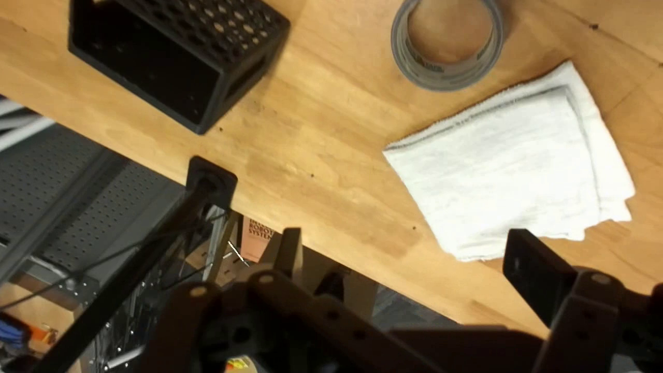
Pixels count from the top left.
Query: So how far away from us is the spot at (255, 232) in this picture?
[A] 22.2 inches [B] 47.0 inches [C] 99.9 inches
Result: B
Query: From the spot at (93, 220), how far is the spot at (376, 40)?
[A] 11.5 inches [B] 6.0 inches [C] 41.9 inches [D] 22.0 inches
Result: C
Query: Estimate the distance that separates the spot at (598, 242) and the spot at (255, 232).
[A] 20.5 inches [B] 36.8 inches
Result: B
